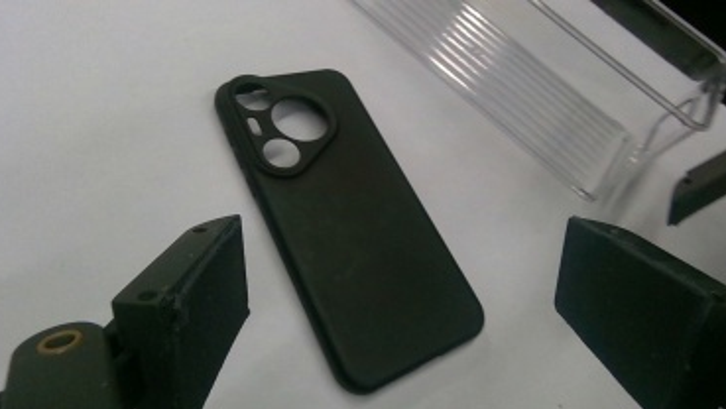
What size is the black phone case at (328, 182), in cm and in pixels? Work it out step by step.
Real size ≈ 16.2 cm
Edge pixels: (275, 76), (420, 365)
Apparent size = √((420 - 275)² + (365 - 76)²) = 323 px
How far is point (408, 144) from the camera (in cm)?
24.6
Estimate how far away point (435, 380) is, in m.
0.186
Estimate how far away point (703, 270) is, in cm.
27.4
